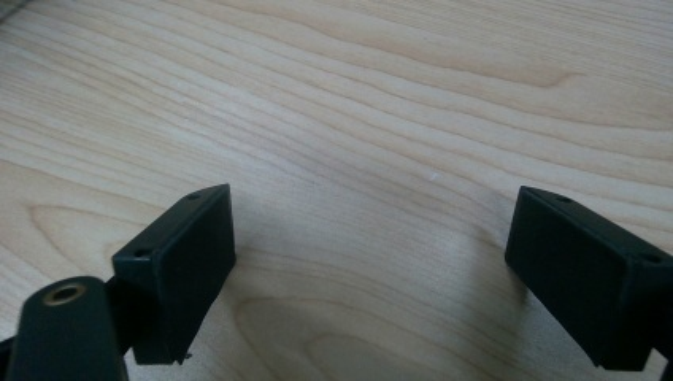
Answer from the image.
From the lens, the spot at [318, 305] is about 10 cm away.
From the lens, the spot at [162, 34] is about 15 cm away.
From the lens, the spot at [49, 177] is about 12 cm away.
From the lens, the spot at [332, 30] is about 15 cm away.
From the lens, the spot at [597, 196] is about 11 cm away.
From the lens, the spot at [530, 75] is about 14 cm away.
